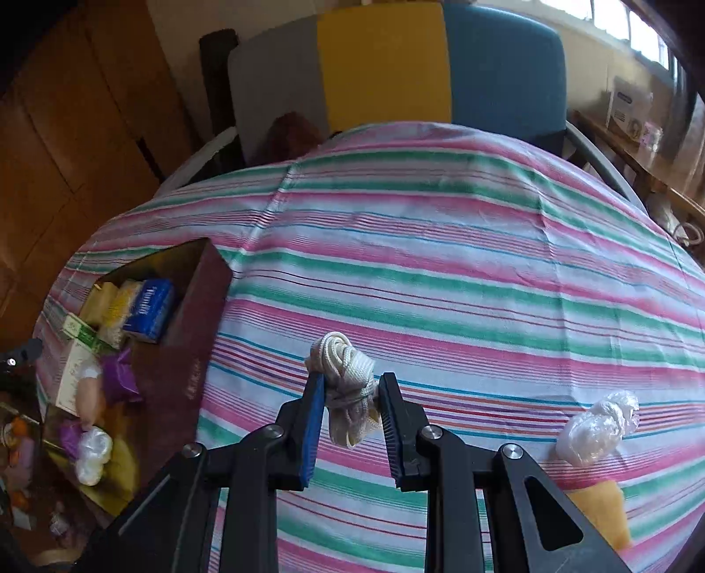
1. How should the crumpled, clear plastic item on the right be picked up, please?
Gently, with a light grip.
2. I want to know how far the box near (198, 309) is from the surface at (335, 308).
12.2 centimetres
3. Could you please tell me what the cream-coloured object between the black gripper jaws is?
It is a bundle of wound-up cord.
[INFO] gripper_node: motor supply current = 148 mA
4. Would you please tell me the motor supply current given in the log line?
148 mA
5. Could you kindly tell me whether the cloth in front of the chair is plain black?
No, it has colourful stripes.
